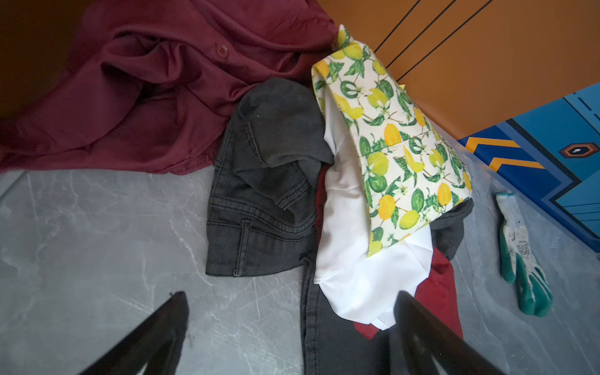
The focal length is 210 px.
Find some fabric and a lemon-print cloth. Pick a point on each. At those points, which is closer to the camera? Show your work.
Fabric: at (519, 267), depth ~ 40.9 cm
Lemon-print cloth: at (415, 175), depth ~ 21.2 cm
Depths: 21.2 < 40.9
Closer to the camera: lemon-print cloth
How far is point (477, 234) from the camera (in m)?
0.409
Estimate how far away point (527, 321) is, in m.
0.405
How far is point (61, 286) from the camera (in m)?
0.194
